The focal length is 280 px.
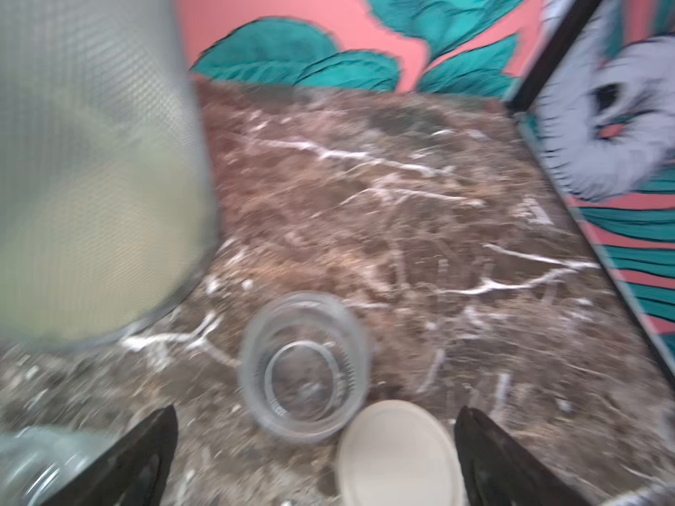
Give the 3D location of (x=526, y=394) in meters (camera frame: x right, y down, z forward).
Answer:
(0.151, 0.107, 0.240)

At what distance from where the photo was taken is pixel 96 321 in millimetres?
186

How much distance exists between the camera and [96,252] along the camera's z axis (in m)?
0.148

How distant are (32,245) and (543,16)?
63.4 cm

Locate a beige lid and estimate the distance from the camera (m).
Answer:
(398, 455), 0.187 m

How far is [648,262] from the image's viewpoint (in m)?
0.353

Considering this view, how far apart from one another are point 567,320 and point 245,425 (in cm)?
29.8

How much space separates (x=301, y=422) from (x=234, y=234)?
0.565 ft

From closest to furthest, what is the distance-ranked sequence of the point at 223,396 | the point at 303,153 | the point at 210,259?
the point at 223,396
the point at 210,259
the point at 303,153

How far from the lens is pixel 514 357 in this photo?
256mm

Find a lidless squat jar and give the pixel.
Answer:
(302,368)

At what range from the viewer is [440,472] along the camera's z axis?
0.187 meters

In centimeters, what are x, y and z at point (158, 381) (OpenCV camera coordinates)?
(-13.6, 9.1, 20.1)

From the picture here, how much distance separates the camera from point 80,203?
126mm

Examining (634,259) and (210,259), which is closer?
(210,259)

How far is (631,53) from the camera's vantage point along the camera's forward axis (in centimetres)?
38.6

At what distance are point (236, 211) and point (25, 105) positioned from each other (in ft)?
0.666

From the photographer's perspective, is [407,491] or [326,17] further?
[326,17]

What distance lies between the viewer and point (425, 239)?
1.020 feet
